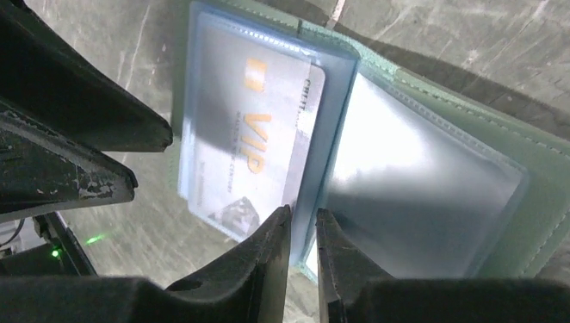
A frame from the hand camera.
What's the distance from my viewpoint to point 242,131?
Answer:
15.6 cm.
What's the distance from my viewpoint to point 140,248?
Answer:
31.7 cm.
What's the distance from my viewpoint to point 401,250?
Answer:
12.5 cm.
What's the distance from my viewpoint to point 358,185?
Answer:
13.0 cm.
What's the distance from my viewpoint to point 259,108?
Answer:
14.6 cm.
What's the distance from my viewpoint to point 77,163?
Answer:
13.4 cm.
